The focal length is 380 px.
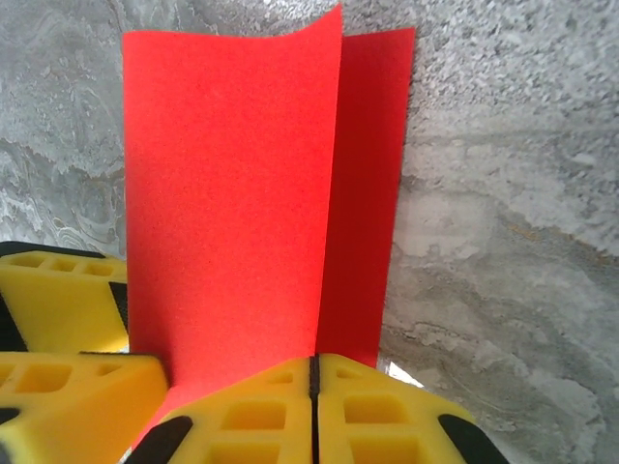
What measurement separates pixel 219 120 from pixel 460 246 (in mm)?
65

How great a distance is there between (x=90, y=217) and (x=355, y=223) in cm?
16.5

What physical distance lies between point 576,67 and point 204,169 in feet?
0.270

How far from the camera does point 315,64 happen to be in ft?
0.258

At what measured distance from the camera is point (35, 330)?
0.463ft

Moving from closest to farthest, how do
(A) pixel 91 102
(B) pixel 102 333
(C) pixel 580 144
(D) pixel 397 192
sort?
(C) pixel 580 144, (D) pixel 397 192, (B) pixel 102 333, (A) pixel 91 102

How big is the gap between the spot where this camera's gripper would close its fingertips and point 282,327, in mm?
14

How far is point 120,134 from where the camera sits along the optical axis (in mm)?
167

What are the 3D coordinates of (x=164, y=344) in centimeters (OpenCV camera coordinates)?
(-4.5, 3.4, 11.5)

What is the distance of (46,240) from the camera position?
24.2 cm

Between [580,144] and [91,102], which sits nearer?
[580,144]

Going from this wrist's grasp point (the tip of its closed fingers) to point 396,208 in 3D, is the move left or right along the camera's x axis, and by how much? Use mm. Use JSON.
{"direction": "right", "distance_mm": 20}

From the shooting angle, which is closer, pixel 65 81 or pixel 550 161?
pixel 550 161

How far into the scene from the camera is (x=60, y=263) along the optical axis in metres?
0.149

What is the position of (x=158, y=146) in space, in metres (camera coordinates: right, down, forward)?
(-0.041, -0.023, 0.102)

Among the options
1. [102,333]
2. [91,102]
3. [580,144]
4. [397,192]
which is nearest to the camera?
[580,144]

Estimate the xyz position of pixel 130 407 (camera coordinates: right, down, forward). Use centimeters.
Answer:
(-5.1, 4.9, 10.5)

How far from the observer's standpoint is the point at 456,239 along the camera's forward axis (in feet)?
0.279

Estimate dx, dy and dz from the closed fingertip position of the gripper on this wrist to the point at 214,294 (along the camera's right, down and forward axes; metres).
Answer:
(-0.027, -0.018, 0.010)

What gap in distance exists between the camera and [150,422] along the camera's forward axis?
0.117m

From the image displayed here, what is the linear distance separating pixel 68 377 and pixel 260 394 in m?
0.063

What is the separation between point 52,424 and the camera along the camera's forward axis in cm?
8.6

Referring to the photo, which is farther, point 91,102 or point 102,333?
point 91,102

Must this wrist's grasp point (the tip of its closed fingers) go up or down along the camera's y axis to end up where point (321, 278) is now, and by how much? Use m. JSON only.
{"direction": "up", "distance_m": 0.025}

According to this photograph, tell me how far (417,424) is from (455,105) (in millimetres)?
63

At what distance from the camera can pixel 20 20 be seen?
215 millimetres
